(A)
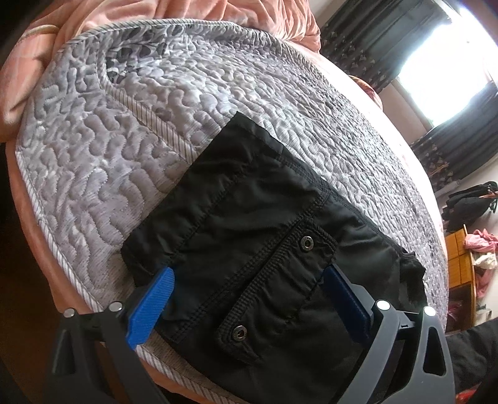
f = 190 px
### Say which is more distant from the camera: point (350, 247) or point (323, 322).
point (350, 247)

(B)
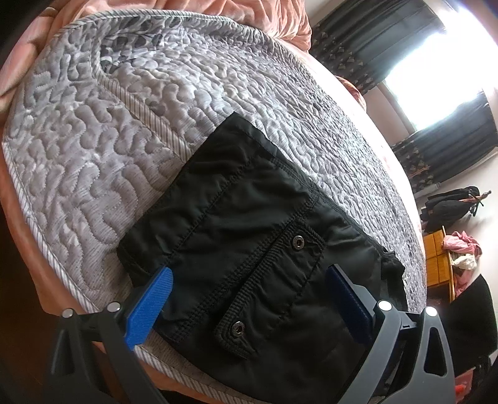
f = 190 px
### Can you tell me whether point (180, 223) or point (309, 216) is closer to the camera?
point (180, 223)

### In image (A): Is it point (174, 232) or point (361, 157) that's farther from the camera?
point (361, 157)

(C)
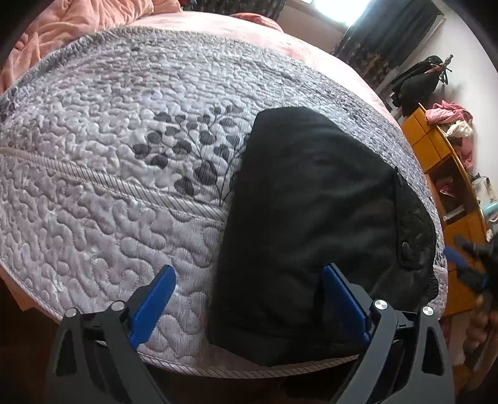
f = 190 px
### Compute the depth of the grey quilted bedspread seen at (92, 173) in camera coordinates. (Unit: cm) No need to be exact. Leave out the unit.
16

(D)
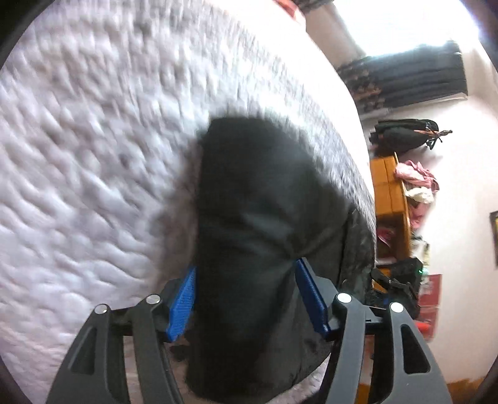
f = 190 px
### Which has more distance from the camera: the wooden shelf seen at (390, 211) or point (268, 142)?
wooden shelf seen at (390, 211)

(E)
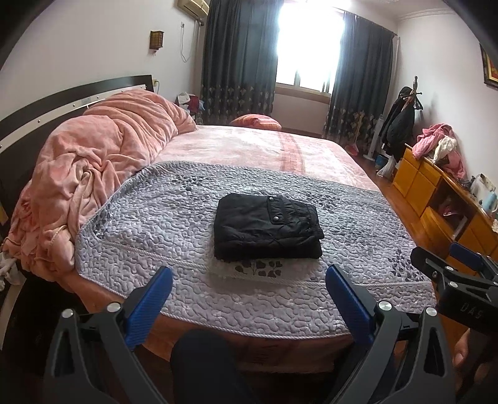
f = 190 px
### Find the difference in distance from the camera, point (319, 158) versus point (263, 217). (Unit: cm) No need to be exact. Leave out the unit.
67

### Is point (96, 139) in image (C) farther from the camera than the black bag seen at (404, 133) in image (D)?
no

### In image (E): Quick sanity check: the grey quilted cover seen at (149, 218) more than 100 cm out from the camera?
no

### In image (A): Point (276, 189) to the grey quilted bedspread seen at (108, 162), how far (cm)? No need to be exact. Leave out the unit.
15

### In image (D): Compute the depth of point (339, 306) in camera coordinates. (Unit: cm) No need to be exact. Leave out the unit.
7

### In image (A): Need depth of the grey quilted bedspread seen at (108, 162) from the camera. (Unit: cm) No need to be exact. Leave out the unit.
14

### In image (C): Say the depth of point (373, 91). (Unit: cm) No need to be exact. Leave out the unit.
82

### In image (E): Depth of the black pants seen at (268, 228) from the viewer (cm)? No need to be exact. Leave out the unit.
53

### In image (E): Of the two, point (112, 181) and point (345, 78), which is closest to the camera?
point (112, 181)

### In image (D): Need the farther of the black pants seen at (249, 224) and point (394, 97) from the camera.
point (394, 97)

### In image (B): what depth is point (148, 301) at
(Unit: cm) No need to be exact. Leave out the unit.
7

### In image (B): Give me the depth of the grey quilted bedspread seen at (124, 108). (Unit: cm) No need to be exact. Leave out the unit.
15

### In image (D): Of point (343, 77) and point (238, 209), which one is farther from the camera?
point (343, 77)

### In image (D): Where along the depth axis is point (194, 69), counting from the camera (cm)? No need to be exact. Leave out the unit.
17

